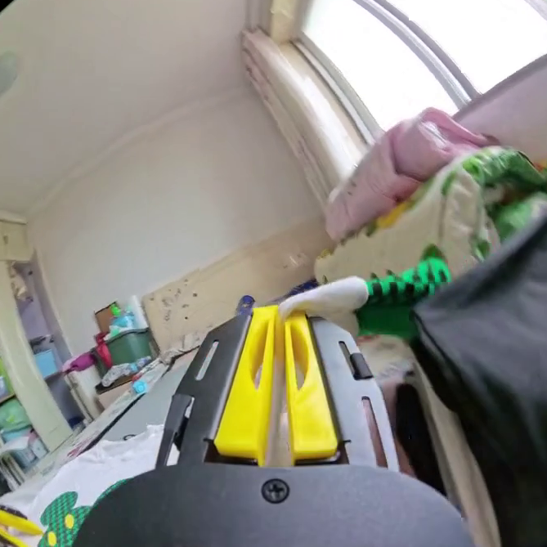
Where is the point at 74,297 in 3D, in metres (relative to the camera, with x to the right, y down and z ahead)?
(-3.360, 0.243, 3.076)

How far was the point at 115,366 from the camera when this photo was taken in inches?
97.18

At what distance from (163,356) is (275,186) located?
9.287 feet

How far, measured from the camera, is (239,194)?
3.424 m

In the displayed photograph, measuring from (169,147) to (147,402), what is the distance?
3.760m

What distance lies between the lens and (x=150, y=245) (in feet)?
10.853

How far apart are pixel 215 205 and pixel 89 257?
2.285 m

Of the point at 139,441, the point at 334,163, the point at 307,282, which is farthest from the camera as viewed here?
the point at 307,282

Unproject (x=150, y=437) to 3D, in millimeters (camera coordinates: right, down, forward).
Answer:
(-499, 619, 684)

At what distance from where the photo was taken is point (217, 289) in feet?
10.669

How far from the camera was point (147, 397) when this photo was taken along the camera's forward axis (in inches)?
52.41

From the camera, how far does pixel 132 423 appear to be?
92.6 cm

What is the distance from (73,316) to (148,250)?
5.888 feet

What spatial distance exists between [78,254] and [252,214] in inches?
118.73

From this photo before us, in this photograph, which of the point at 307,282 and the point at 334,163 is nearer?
the point at 334,163

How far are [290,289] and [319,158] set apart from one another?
67.60 inches

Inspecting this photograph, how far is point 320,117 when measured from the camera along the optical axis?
2.168m

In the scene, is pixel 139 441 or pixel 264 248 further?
pixel 264 248

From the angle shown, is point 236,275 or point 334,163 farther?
point 236,275

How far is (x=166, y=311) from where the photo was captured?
10.388ft

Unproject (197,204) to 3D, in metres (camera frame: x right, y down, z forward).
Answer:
(-1.138, -1.062, 3.385)

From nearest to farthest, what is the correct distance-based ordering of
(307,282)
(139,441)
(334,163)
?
(139,441), (334,163), (307,282)

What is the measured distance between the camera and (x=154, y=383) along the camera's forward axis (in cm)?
166.4
